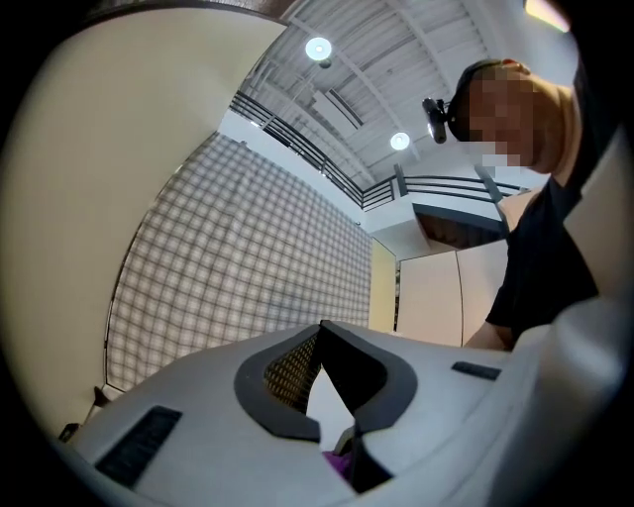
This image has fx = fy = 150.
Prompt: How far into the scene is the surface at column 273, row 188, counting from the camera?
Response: About 104.2 centimeters

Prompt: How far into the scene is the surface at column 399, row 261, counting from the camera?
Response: About 233.9 centimeters

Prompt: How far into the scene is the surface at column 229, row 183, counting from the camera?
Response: About 83.5 centimeters

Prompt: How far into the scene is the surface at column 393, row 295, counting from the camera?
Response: About 199.4 centimeters

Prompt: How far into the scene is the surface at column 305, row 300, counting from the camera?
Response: About 102.3 centimeters

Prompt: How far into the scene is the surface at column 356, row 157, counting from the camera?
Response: About 437.6 centimeters

